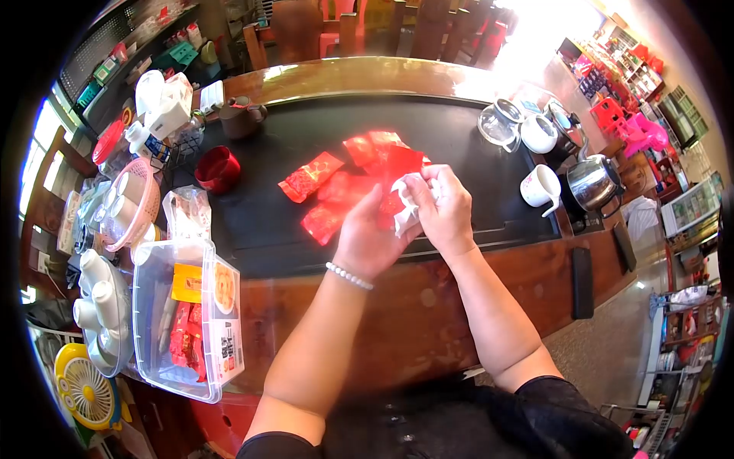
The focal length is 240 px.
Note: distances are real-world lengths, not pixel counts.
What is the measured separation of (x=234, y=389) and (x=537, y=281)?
0.56m

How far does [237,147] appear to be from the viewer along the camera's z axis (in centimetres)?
41.3

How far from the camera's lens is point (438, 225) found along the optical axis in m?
0.29

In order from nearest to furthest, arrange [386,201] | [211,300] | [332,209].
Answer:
[211,300] < [386,201] < [332,209]

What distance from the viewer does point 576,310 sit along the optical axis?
36.3cm

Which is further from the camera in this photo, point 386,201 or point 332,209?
point 332,209

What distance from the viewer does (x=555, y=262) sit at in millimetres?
382

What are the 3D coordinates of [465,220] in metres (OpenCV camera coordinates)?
(0.112, -0.029, 0.292)

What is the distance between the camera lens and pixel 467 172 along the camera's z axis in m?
0.44

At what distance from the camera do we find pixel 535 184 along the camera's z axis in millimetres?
388

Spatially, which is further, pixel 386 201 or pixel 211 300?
pixel 386 201

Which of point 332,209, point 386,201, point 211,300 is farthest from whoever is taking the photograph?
point 332,209

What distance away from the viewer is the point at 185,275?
0.27 metres

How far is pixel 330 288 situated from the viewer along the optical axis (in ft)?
0.92

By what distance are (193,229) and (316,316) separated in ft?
0.84

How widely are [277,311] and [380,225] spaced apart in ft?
0.66

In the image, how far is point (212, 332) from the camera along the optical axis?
0.20m

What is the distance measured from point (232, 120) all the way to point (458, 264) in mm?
489

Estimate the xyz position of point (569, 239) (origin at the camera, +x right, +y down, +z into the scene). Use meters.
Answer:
(0.434, -0.007, 0.408)

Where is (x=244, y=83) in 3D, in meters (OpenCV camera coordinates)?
(-1.091, -1.295, 1.350)

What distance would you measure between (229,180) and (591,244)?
829 mm

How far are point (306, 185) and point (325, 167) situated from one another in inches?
1.97
